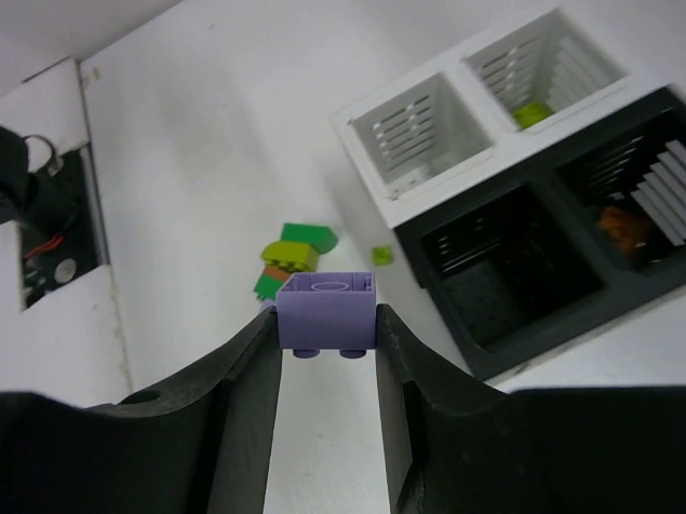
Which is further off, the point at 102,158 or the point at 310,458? point at 102,158
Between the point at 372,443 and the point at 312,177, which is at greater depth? point at 312,177
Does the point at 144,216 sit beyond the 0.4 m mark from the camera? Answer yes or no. Yes.
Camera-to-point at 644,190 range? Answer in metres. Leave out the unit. 0.305
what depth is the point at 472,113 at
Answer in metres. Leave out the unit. 0.285
